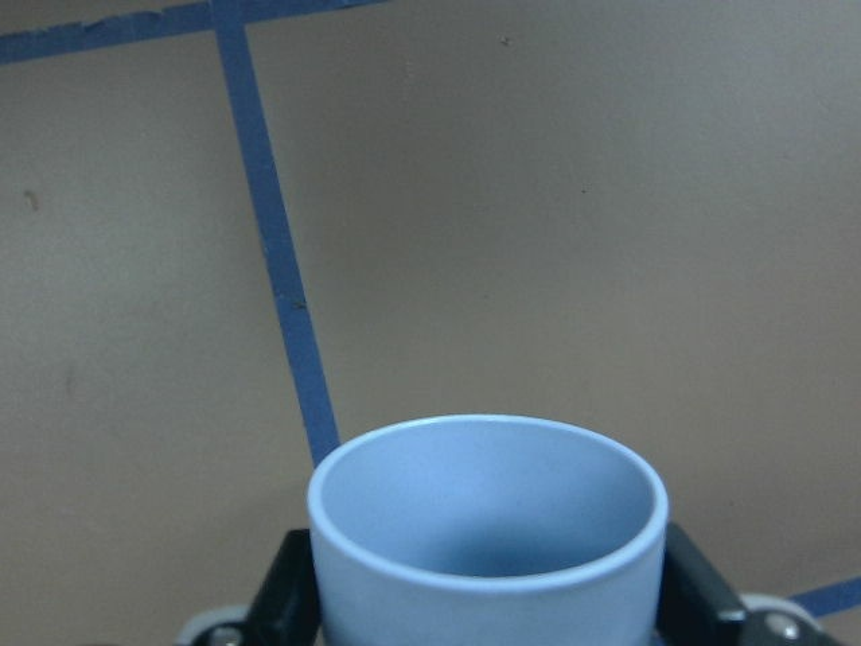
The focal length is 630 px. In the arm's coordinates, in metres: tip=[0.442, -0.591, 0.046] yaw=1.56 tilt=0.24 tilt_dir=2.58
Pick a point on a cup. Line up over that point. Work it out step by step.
Cup: at (467, 530)
Where the gripper would land: (479, 549)
Offset right in the picture ≈ 0.001 m
Offset up in the picture ≈ -0.001 m
Picture right, in the arm's axes = (cos(yaw), sin(yaw)) = (cos(1.56), sin(1.56)) = (0.011, 1.000)
Picture up, in the arm's axes = (-sin(yaw), cos(yaw)) = (-1.000, 0.011)
Move = offset right × picture right + offset up × picture up = 0.001 × (0.011, 1.000) + (-0.001) × (-1.000, 0.011) = (0.001, 0.001) m
Target = tip + move = (0.442, -0.591) + (0.001, 0.001) = (0.443, -0.590) m
Distance to move = √(0.001² + 0.001²) = 0.001 m
Lined up to begin with (within 0.02 m)? 0.001 < 0.02, so yes
